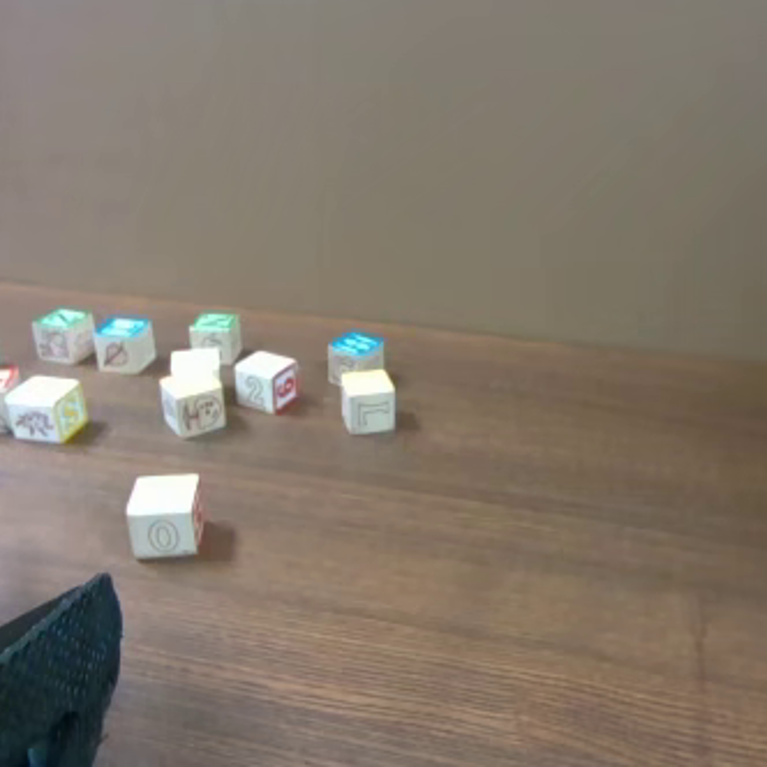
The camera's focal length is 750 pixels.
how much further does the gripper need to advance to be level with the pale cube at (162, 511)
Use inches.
8.7 inches
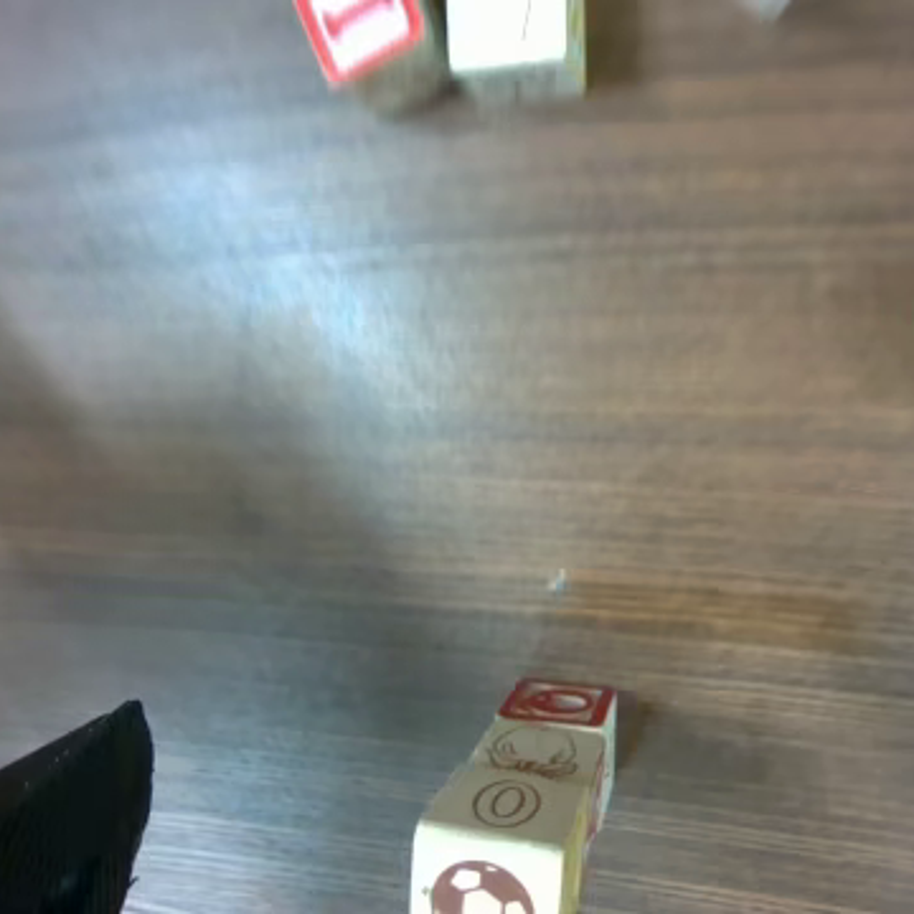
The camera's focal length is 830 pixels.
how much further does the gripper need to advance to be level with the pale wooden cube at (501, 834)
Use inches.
1.8 inches
